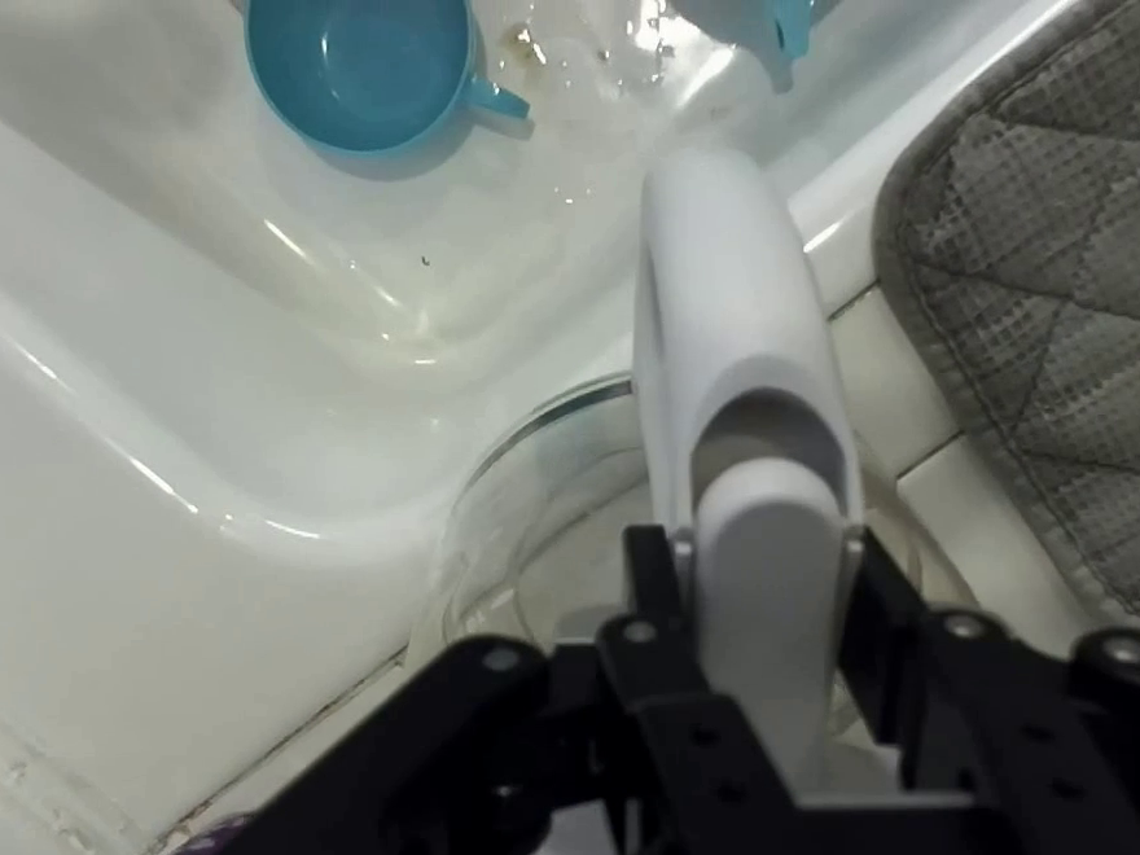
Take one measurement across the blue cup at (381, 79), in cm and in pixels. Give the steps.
Actual size ≈ 9.8 cm
Endpoints: (254, 79), (481, 79)
Size in the image = 481 − 254 = 227 px
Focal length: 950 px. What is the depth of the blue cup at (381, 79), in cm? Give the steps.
Distance = focal length × actual size ÷ size in the image = 950 × 9.8 ÷ 227 = 41.0 cm
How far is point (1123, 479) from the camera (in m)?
0.294
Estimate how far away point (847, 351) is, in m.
0.296
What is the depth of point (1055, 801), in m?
0.087
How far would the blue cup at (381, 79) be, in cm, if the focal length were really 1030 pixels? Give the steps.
Distance = focal length × actual size ÷ size in the image = 1030 × 9.8 ÷ 227 = 44.5 cm
